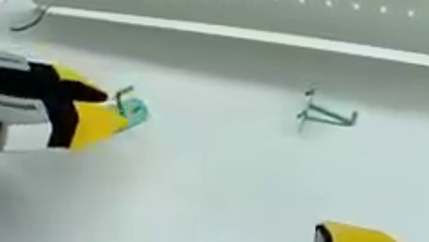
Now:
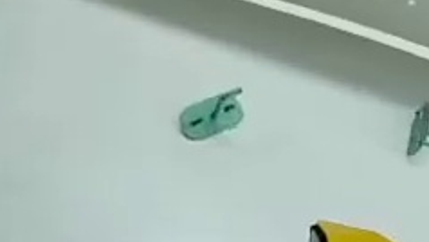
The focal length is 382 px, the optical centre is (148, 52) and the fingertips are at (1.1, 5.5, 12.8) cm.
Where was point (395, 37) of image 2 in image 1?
[342, 42]
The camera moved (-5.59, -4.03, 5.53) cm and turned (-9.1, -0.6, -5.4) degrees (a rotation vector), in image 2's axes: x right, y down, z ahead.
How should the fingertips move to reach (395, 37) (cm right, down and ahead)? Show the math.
Match in image 1: (342, 42)
Lens distortion: too large to triangulate
Estimated depth ≈ 28.3 cm
Right of the camera ≈ 21.6 cm
Down from the camera ≈ -1.4 cm
Offset = (right, down, depth) - fingertips = (21.6, -1.4, 28.3) - (1.1, 5.5, 12.8) = (20.5, -6.9, 15.5) cm
Between the fingers? no
